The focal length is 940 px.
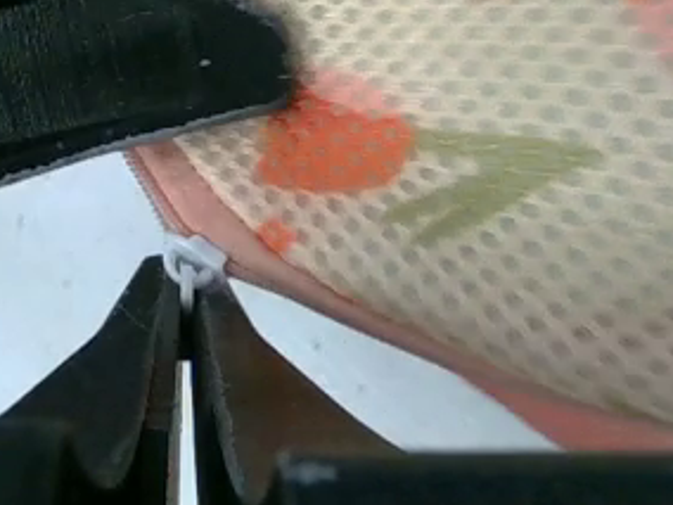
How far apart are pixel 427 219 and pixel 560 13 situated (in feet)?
0.091

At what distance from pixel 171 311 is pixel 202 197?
0.053 feet

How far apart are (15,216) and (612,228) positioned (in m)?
0.210

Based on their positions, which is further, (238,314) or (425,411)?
(425,411)

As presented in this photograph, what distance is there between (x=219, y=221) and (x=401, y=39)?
0.112 feet

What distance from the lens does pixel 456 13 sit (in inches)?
4.25

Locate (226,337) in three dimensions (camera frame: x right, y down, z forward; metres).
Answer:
(-0.013, 0.010, 0.108)

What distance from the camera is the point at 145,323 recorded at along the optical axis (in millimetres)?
111

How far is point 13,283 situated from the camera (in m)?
0.281

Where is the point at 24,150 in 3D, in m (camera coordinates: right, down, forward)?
(-0.042, -0.014, 0.121)

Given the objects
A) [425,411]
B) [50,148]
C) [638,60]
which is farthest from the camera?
[425,411]

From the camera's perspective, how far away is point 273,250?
4.83 inches

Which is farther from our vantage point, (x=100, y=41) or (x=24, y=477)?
(x=100, y=41)

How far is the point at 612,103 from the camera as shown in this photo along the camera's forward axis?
10.2 centimetres

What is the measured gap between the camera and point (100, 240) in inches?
10.05

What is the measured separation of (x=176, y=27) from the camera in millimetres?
120

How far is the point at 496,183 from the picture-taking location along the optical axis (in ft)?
0.356

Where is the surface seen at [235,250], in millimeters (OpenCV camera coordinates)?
(-13, 0, 124)

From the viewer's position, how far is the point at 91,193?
0.827 ft

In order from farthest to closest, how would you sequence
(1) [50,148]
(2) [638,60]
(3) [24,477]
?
(1) [50,148], (2) [638,60], (3) [24,477]

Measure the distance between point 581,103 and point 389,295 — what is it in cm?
3.2

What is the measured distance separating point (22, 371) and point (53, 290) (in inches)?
1.39

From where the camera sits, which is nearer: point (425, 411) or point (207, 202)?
point (207, 202)
